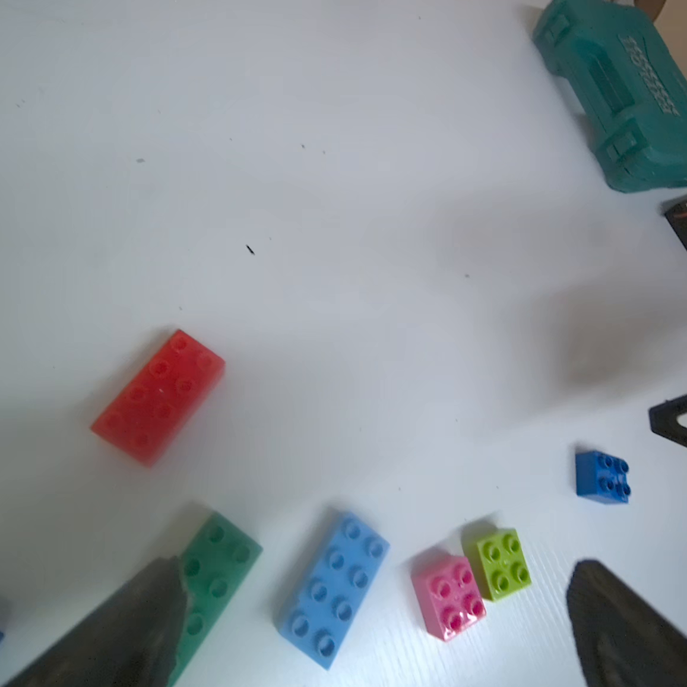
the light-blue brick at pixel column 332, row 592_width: 3 cm
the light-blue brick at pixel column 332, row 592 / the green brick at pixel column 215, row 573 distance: 6 cm
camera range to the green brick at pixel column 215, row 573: 19 cm
